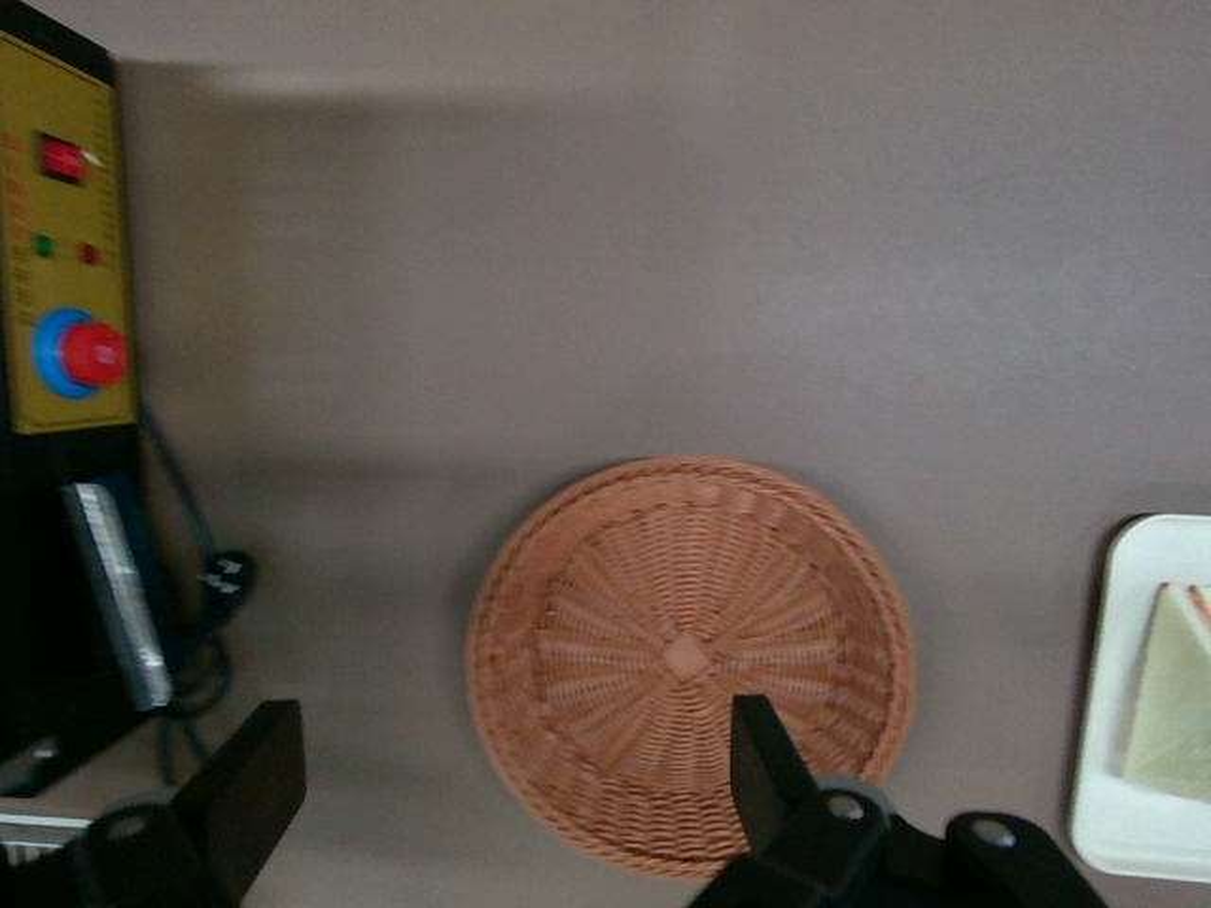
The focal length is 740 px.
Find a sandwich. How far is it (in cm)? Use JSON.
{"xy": [1168, 691], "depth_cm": 50.6}
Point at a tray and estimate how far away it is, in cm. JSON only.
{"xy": [1117, 823], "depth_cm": 52.7}
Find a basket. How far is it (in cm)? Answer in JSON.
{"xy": [691, 653], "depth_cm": 52.2}
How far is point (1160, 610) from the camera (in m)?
0.501
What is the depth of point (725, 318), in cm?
50.1
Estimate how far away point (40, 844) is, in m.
0.588
